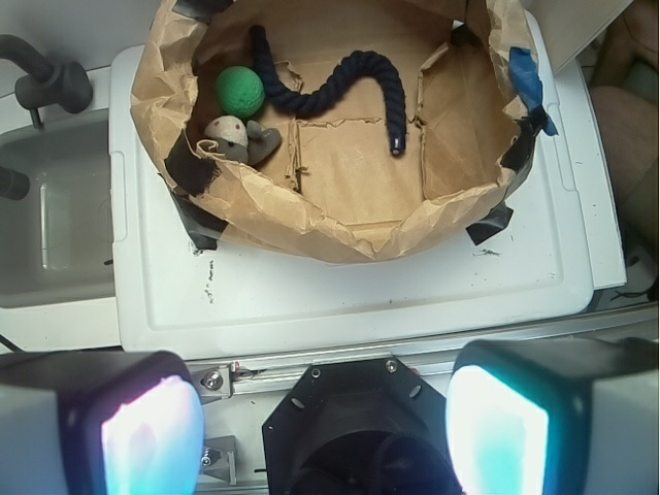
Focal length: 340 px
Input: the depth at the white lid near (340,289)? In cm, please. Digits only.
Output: 29.0
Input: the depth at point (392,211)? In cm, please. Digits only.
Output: 29.0
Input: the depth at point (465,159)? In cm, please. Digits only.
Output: 28.7
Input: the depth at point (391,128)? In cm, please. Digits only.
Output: 29.0
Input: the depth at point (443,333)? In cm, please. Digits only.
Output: 28.4
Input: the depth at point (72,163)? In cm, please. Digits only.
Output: 33.9
